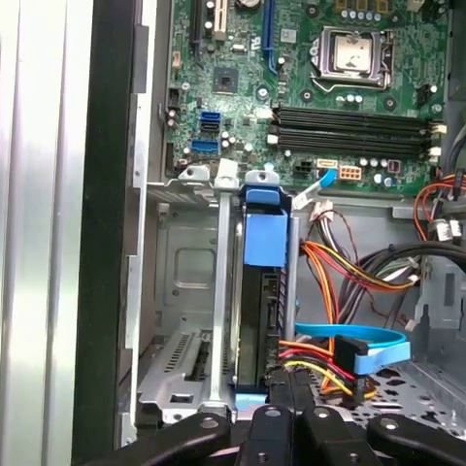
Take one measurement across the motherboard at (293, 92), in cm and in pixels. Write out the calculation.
Real span ≈ 24.7 cm
Edges: (169, 88), (443, 98)
Apparent span = √((443 - 169)² + (98 - 88)²) = 274 px
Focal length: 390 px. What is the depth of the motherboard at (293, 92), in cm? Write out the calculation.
Depth = focal length · real span / apparent span = 390 · 24.7 / 274 = 35.2 cm
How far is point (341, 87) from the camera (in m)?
0.343
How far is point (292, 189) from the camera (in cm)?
34.3
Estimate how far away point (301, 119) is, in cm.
33.4
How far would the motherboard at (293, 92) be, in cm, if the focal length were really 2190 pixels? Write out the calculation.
Depth = focal length · real span / apparent span = 2190 · 24.7 / 274 = 197.4 cm
